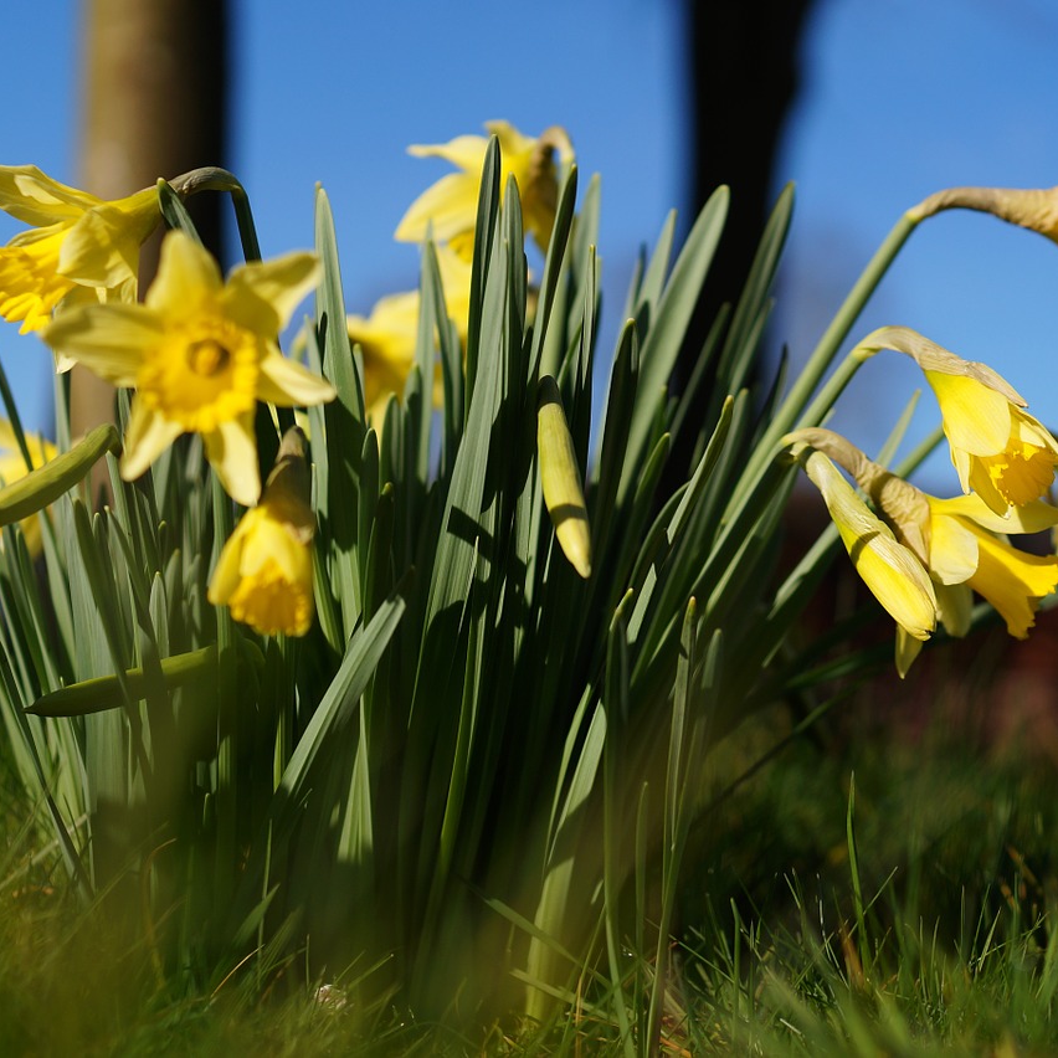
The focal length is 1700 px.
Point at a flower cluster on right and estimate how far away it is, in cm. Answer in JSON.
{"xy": [1007, 437], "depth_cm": 36.2}
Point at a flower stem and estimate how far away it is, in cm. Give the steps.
Location: (841, 329)
Opposite edges: (773, 442), (913, 210)
Size in the image = √((913 - 773)² + (442 - 210)²) = 271 px
Actual size ≈ 6.6 cm
Distance = focal length · actual size / size in the image = 1700 · 6.6 / 271 = 41.4 cm
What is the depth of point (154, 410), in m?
0.327
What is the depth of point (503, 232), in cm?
37.5
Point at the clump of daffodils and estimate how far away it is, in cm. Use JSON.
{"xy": [470, 551], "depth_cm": 37.7}
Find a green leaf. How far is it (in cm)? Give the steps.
Location: (116, 696)
Opposite edges: (25, 710), (217, 660)
Size in the image = √((217 - 25)² + (710 - 660)²) = 198 px
Actual size ≈ 4.0 cm
Distance = focal length · actual size / size in the image = 1700 · 4.0 / 198 = 34.3 cm
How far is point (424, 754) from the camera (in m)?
0.383
